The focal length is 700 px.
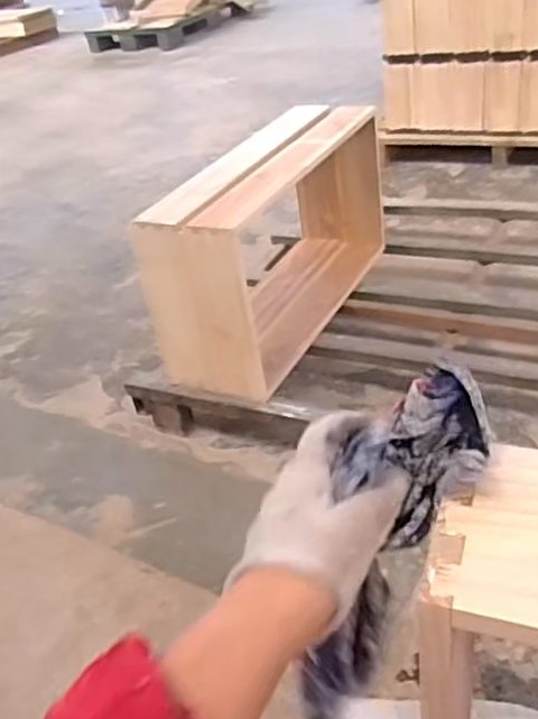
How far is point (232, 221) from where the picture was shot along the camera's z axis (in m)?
1.225

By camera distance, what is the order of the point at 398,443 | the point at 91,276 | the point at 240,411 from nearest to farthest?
the point at 398,443 < the point at 240,411 < the point at 91,276

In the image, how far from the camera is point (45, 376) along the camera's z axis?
6.495 ft

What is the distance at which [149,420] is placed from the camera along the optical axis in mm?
1649

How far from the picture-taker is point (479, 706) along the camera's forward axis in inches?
37.80

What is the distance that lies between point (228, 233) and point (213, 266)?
0.083 meters

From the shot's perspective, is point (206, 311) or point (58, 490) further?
point (58, 490)

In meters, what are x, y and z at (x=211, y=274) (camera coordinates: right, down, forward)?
(-0.106, -0.156, 1.278)

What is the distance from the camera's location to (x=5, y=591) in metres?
1.146

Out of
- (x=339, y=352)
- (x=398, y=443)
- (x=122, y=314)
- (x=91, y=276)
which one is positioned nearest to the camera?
(x=398, y=443)

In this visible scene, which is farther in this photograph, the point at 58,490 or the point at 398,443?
the point at 58,490

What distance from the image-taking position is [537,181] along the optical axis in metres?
2.677

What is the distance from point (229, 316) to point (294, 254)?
72.9 centimetres

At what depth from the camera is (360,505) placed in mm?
367

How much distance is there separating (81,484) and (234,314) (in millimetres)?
524

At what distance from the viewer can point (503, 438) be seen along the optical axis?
153.1cm

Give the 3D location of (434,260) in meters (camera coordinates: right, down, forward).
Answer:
(0.456, -0.272, 1.912)

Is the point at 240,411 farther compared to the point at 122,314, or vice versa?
the point at 122,314

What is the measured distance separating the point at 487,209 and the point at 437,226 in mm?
302

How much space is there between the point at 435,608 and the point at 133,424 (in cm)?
138.5

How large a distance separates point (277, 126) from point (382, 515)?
4.844 feet

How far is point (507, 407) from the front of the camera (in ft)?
5.115

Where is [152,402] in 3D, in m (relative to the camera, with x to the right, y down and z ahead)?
(-0.262, 0.096, 1.582)
